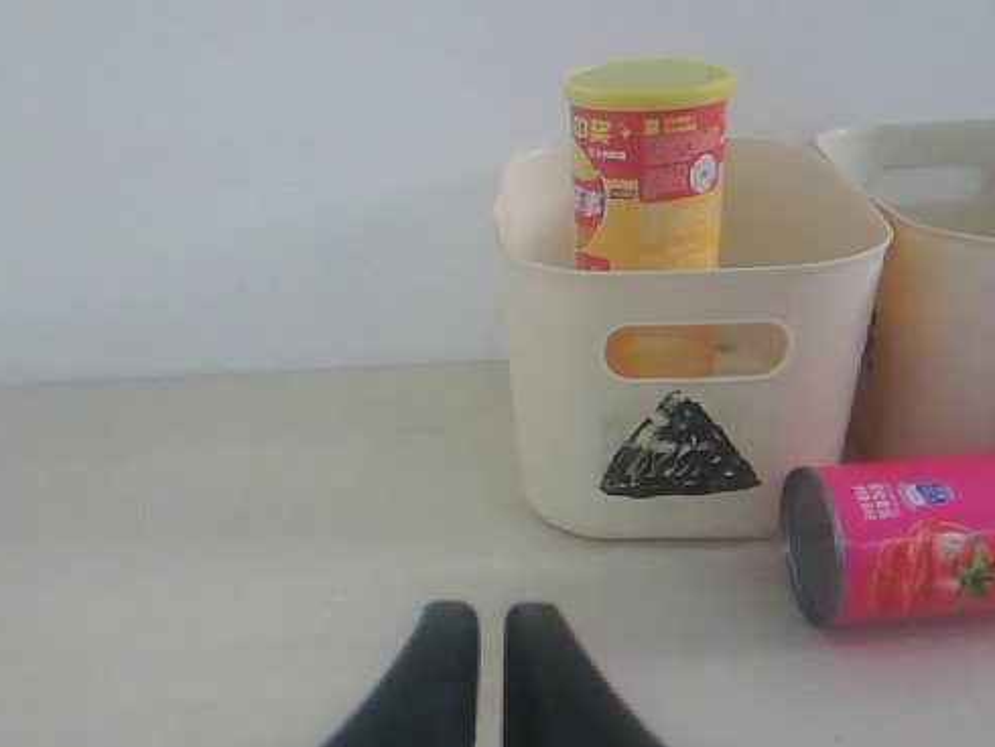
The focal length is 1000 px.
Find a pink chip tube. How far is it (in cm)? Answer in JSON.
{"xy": [977, 536], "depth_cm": 39.2}
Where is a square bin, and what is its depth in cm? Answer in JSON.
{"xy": [947, 327], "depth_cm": 45.5}
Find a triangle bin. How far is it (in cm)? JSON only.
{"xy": [551, 437], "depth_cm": 46.9}
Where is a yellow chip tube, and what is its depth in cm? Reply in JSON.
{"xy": [648, 163], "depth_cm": 40.3}
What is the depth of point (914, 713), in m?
0.385
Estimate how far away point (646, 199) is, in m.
0.412
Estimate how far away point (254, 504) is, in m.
0.541
